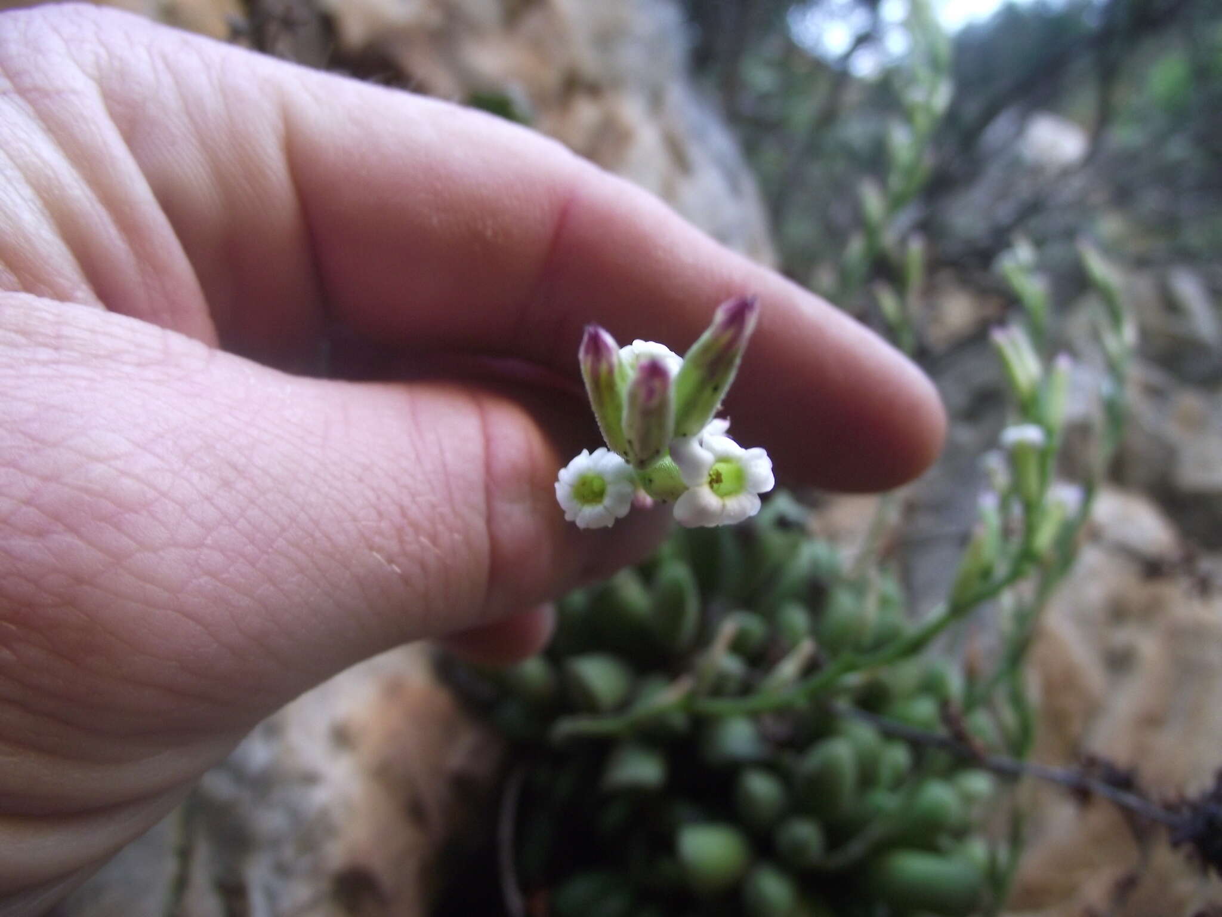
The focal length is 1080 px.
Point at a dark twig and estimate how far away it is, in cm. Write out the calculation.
Pixel: (1021, 767)
Edges: (832, 705), (1184, 818)
Apparent size = √((1184 − 832)² + (818 − 705)²) = 370 px
Actual size ≈ 7.5 cm
Depth = focal length × actual size / apparent size = 1080 × 7.5 / 370 = 21.9 cm
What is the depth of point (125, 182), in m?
0.170
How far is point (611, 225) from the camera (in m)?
0.207
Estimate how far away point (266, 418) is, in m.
0.157
